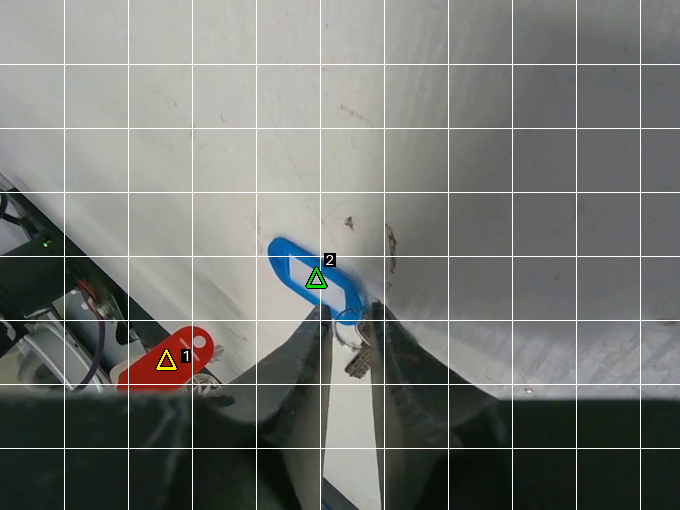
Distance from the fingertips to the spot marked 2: 1.0 inches.
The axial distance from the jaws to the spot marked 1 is 0.7 inches.
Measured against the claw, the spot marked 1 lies left.
